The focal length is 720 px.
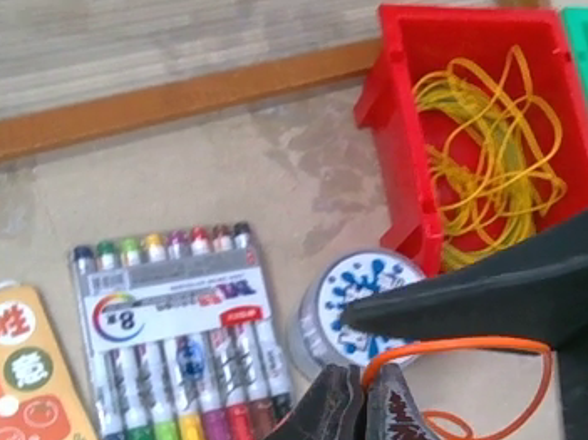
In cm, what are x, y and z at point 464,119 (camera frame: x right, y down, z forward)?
(11.5, -6.7, 47.3)

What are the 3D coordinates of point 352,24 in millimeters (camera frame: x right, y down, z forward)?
(41, -131, 490)

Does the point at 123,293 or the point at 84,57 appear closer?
the point at 123,293

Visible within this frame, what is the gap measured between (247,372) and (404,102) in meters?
0.167

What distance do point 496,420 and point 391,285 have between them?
0.127m

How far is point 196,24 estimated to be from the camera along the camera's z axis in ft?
1.534

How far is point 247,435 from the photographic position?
0.374m

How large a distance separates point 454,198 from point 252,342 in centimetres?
15.9

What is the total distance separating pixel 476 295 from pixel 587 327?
0.045 meters

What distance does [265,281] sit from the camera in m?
0.420

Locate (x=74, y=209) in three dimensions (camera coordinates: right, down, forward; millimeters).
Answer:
(-117, -5, 416)

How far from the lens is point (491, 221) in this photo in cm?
45.1

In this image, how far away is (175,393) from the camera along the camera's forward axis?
380mm

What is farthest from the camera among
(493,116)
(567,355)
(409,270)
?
(493,116)

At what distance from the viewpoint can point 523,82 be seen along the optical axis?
0.451 m

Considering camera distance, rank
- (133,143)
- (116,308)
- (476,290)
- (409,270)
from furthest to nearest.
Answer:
1. (133,143)
2. (116,308)
3. (409,270)
4. (476,290)

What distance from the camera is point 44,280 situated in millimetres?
400

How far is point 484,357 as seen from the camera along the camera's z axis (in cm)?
42.8

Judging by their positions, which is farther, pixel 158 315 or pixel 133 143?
pixel 133 143

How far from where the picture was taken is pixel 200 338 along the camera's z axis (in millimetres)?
389

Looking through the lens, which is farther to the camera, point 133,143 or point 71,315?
point 133,143

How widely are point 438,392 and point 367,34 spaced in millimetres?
241

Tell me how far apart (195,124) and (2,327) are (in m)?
0.156
